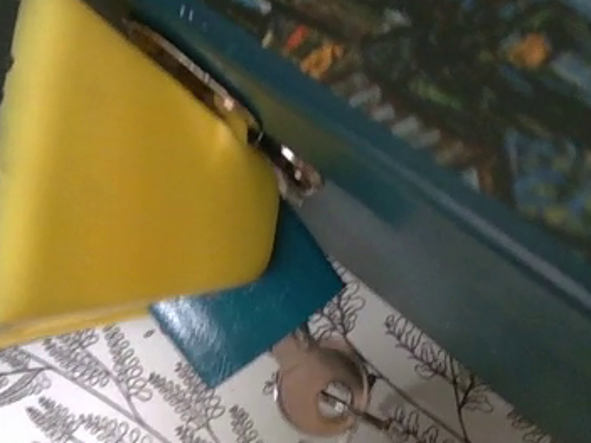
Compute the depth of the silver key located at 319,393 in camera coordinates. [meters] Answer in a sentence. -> From the lens, the silver key located at 319,393 is about 0.138 meters away.
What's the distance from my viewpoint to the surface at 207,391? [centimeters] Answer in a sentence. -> Looking through the camera, the surface at 207,391 is about 14.1 centimeters away.
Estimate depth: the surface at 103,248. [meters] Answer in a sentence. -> Measured from the camera, the surface at 103,248 is 0.067 meters away.
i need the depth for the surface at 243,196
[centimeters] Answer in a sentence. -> Relative to the camera, the surface at 243,196 sits at a depth of 8.3 centimeters.
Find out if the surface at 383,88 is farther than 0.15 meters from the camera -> no
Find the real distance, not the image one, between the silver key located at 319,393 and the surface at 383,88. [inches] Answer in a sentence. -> The straight-line distance between the silver key located at 319,393 and the surface at 383,88 is 3.5 inches.
